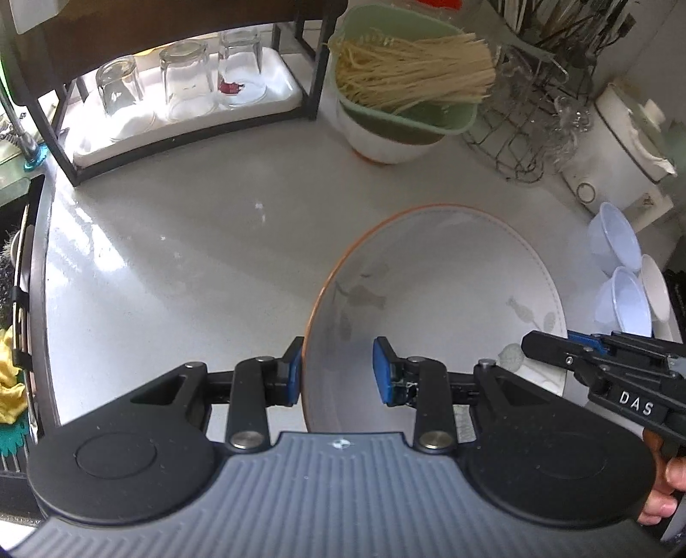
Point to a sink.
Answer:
(40,300)

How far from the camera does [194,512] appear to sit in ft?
0.124

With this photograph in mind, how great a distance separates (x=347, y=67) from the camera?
0.244 metres

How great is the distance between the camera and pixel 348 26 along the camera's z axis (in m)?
0.239

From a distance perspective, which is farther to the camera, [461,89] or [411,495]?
[461,89]

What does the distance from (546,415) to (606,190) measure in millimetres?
498

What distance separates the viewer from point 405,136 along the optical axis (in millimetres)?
264

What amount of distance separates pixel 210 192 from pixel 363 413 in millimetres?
235

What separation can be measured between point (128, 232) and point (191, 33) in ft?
0.697

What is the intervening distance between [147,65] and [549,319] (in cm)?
46.2

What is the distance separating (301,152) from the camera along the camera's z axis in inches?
12.75

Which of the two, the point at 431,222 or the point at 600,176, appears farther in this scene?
the point at 600,176

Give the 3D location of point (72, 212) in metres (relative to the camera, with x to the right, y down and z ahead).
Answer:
(-0.276, -0.061, 0.240)

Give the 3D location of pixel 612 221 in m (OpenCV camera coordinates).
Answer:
(0.432, -0.082, 0.387)

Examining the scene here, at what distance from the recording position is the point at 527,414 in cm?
6.4

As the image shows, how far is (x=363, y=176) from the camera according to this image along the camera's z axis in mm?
328

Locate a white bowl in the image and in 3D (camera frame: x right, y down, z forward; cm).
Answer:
(386, 146), at (3.8, -11.3, 27.8)

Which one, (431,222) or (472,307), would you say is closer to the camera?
(431,222)

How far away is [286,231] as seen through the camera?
28.2 centimetres
